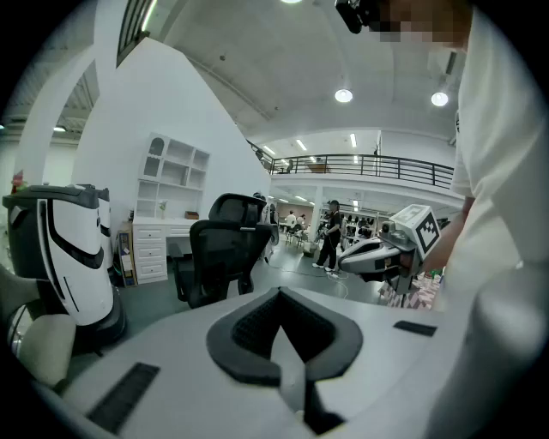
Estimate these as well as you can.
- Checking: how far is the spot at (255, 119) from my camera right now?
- Approx. 20.5 ft
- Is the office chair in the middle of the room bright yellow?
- No, it's black.
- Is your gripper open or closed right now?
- Closed, with the fingertips together.
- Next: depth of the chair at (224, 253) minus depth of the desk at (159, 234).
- Approx. -1.9 ft
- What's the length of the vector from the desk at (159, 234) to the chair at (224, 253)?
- Approx. 4.2 ft
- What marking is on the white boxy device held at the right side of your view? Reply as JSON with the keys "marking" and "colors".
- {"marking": "square fiducial-style marker", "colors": ["black", "white"]}
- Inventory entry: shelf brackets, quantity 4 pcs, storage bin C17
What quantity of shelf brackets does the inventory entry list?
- The entry lists 4 pcs of shelf brackets.
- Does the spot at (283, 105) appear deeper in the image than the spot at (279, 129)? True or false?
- False
